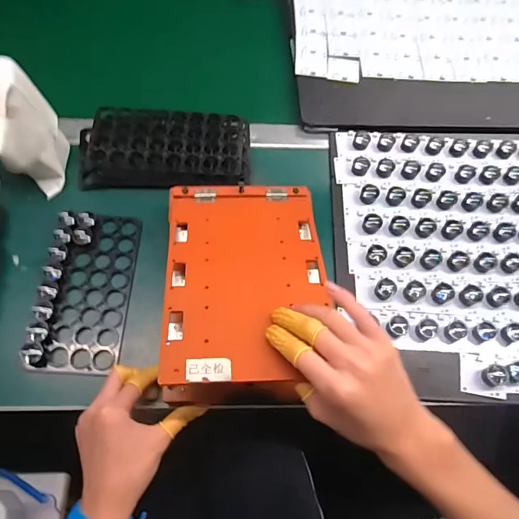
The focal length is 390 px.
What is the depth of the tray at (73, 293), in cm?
44.6
